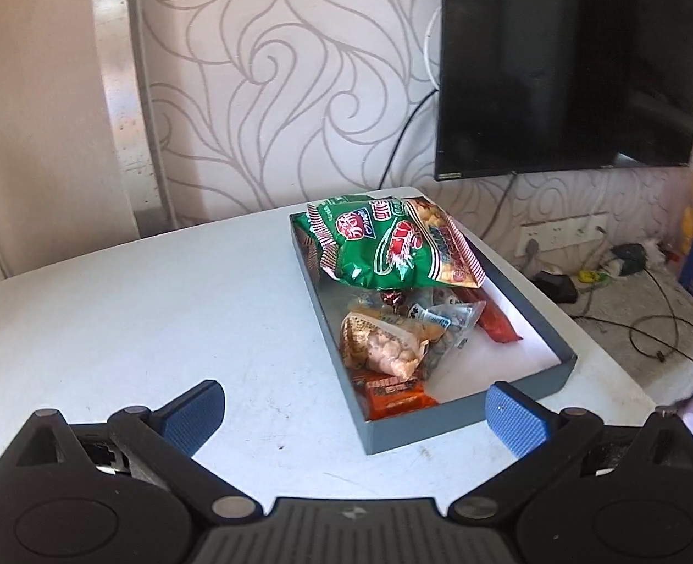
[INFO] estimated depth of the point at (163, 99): 54 centimeters
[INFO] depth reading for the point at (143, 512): 5 centimeters
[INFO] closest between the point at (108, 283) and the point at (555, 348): the point at (555, 348)
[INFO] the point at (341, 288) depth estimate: 41 centimeters
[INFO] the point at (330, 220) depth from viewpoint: 36 centimeters
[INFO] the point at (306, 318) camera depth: 38 centimeters
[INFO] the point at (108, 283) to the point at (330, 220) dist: 30 centimeters
